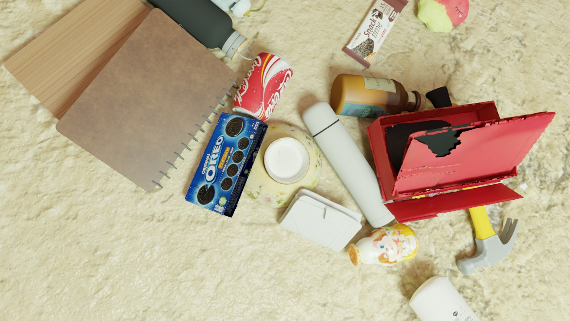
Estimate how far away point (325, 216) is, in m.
0.625
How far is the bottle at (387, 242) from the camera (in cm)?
66.2
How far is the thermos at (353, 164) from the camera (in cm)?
67.0
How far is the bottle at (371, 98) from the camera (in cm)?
68.6
